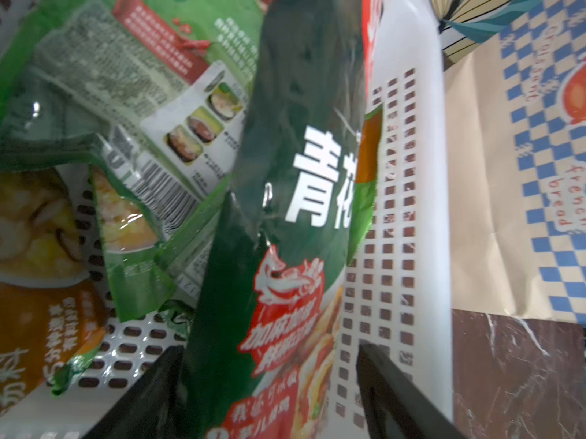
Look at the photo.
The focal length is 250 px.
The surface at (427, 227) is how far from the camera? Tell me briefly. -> Depth: 16.8 centimeters.
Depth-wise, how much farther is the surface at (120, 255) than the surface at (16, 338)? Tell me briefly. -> Estimated 4.2 centimeters.
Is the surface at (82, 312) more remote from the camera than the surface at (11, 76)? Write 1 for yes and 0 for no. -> 1
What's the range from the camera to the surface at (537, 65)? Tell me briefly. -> 24.8 centimeters, roughly.
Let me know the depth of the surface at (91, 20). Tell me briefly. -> Approximately 10.4 centimeters.
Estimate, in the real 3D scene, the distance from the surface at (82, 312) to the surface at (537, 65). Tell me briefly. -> 39.8 centimeters
